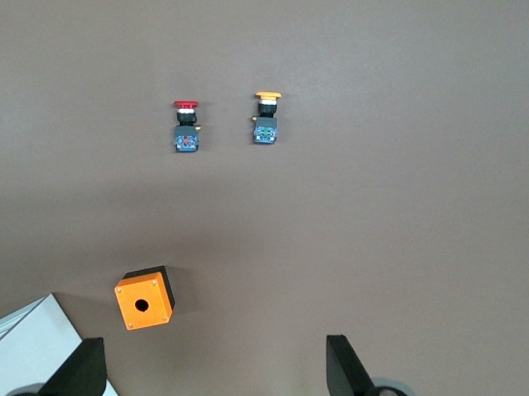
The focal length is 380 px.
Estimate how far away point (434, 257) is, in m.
0.650
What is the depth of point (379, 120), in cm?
60.1
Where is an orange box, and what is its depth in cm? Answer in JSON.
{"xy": [144, 294], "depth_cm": 60.1}
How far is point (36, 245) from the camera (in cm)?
65.0
